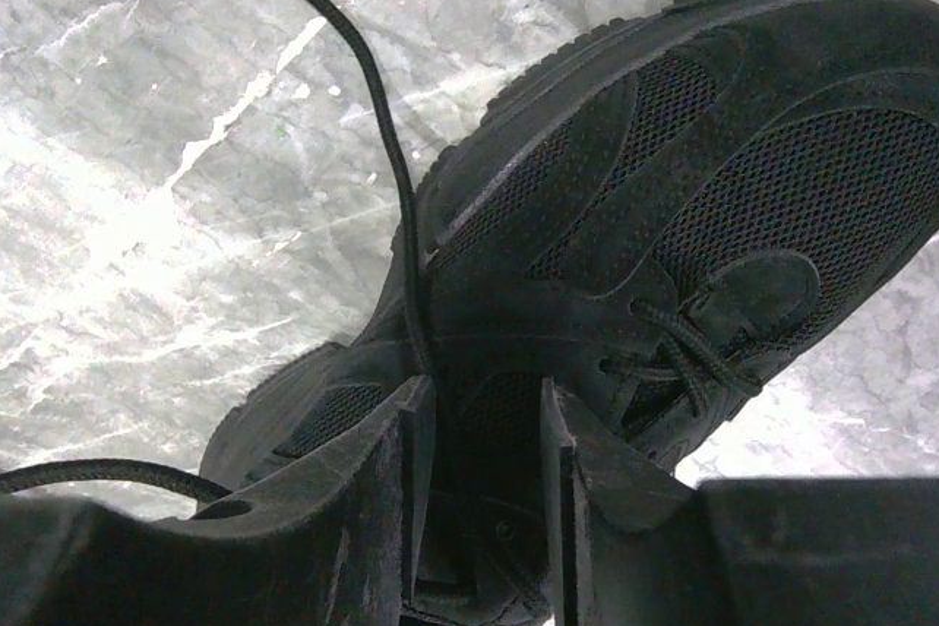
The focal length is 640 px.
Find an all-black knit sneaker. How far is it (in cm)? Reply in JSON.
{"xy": [708, 176], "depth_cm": 13.8}
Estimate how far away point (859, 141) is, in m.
0.136
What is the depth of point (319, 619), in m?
0.064
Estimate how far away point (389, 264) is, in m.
0.211
